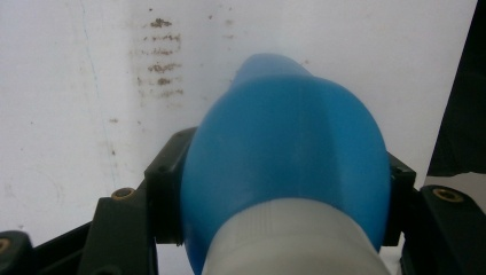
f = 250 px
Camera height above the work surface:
212 mm
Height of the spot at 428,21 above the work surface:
0 mm
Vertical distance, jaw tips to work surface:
107 mm
